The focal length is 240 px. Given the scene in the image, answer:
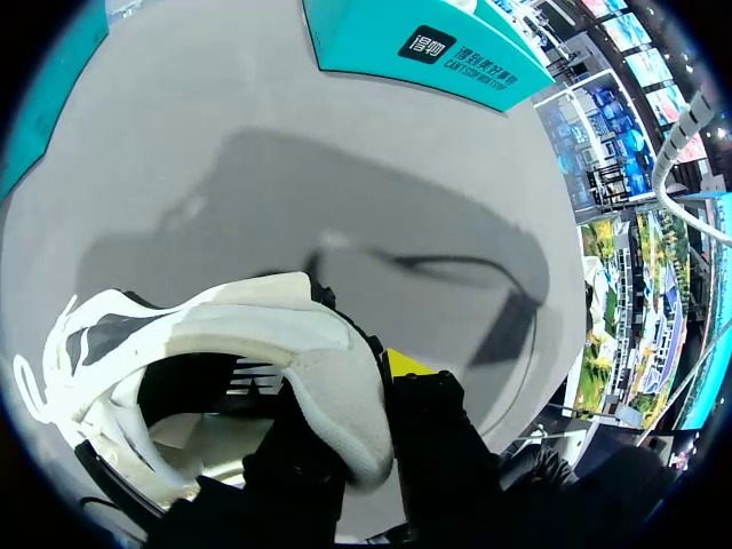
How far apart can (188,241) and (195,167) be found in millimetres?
65

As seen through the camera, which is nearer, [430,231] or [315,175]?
[315,175]

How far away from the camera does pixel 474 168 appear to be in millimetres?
291

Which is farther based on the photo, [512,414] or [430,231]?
[512,414]

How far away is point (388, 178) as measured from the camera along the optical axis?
231 millimetres

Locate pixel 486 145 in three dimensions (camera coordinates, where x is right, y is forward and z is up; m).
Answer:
(0.178, 0.314, 0.182)

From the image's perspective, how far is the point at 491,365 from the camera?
0.271 m

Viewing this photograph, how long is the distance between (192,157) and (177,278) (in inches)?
4.11

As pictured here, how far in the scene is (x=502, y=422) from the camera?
0.281 m

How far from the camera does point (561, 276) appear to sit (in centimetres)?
38.8

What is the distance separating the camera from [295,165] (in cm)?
19.3

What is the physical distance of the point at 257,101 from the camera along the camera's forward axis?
18.0cm

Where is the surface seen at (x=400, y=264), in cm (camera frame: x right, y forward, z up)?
(2.8, 22.6, -0.1)

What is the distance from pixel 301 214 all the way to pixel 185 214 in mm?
100

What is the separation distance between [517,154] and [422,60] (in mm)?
256

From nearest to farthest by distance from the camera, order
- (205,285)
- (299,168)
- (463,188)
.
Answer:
(205,285) < (299,168) < (463,188)

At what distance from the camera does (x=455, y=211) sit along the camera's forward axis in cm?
26.5

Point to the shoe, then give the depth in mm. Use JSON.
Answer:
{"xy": [228, 320], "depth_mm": 75}
